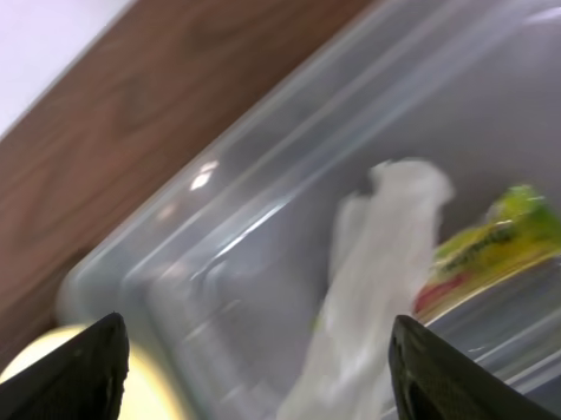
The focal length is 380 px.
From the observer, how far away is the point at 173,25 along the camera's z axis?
29.8 centimetres

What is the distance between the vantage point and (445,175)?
8.79 inches

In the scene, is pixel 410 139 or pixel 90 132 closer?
pixel 410 139

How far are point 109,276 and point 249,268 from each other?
4.45 inches

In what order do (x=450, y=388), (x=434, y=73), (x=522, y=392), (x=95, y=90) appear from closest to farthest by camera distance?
(x=450, y=388)
(x=522, y=392)
(x=434, y=73)
(x=95, y=90)

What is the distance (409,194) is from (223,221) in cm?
11.9

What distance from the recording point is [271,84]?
0.874 ft

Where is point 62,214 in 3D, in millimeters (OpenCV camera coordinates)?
(-180, 3, 303)

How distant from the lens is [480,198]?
0.716 feet

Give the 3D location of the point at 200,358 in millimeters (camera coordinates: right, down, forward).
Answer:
(-53, 98, 249)

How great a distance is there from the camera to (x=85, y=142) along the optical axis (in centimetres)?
30.7

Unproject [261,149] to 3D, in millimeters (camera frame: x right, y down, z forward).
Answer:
(-13, -41, 261)

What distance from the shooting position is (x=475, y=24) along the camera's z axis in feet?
0.749

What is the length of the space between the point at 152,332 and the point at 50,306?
3.77 inches

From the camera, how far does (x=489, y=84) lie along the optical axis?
0.733 feet

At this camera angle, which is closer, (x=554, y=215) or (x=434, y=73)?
(x=554, y=215)

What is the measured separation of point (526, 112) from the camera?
0.712ft

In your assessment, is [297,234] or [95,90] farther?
[95,90]

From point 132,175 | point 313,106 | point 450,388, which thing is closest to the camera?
point 450,388

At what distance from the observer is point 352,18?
10.09 inches

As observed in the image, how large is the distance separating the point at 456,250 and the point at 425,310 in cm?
3.7

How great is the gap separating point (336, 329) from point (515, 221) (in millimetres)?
111

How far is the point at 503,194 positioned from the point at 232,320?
0.175m
